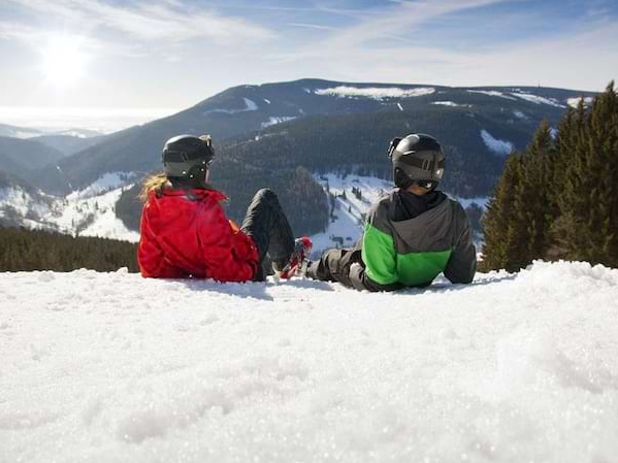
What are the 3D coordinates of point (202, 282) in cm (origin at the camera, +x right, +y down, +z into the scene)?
(-114, 54, 469)

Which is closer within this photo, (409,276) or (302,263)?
(409,276)

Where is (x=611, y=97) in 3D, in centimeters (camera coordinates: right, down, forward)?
(1451, -644, 2075)

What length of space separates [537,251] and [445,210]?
24772 millimetres

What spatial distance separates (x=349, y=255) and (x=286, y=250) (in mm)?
1449

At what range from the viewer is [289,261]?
269 inches

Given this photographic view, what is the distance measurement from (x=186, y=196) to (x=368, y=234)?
215 cm

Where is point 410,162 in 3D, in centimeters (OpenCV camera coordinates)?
(104, -71, 445)

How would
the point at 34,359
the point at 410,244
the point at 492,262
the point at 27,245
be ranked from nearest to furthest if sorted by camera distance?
the point at 34,359 → the point at 410,244 → the point at 492,262 → the point at 27,245

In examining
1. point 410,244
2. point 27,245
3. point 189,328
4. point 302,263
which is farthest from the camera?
point 27,245

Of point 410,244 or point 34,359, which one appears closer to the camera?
point 34,359

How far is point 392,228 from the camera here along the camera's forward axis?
4600 millimetres

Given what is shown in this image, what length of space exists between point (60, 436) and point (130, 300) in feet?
7.49

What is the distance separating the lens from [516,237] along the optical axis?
26336 mm

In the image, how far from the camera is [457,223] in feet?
15.5

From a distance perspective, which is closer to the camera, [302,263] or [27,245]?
[302,263]

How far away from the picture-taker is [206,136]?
5.52 meters

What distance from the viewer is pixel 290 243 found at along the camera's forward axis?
6648 millimetres

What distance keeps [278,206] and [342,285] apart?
61.1 inches

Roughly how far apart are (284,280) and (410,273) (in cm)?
155

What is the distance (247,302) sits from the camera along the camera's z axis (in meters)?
3.57

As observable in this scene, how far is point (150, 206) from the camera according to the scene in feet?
17.3

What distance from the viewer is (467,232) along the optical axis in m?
4.80
